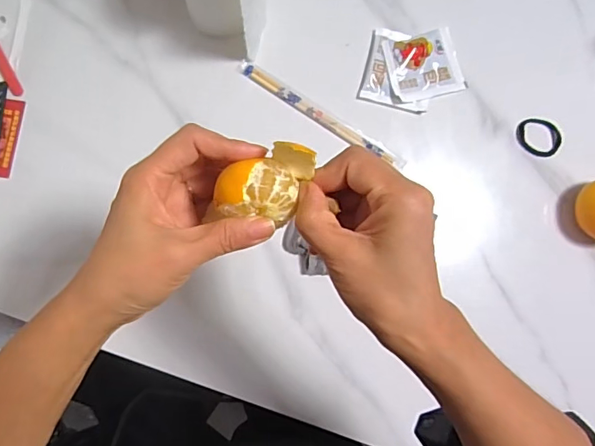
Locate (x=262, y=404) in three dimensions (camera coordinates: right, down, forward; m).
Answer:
(-0.039, 0.191, 0.509)

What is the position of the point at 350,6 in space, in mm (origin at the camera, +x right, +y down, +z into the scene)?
(61, -258, 553)

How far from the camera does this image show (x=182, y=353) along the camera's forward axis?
1.669ft

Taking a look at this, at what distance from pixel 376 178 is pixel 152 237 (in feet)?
0.402

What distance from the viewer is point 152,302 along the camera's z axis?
0.251 metres

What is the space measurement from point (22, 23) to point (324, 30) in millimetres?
351

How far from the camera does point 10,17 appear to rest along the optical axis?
508 mm

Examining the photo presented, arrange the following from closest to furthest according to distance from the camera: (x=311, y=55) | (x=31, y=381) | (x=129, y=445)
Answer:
(x=31, y=381), (x=129, y=445), (x=311, y=55)

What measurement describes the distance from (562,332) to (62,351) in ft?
1.726

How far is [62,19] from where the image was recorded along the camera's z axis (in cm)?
51.3

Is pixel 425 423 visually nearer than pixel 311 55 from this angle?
Yes

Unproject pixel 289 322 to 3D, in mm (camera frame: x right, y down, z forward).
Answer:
(-11, 108, 523)

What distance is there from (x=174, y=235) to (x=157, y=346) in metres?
0.298

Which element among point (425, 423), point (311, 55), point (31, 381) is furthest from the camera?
point (311, 55)

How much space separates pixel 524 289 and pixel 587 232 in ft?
0.298

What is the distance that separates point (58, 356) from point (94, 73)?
1.237ft

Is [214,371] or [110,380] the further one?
[110,380]

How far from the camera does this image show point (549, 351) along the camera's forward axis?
578mm

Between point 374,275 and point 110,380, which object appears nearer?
point 374,275

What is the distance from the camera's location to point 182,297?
50.7 cm

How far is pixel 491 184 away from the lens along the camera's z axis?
0.558 m

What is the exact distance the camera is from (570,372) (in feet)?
1.899

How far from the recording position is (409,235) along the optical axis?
245 mm
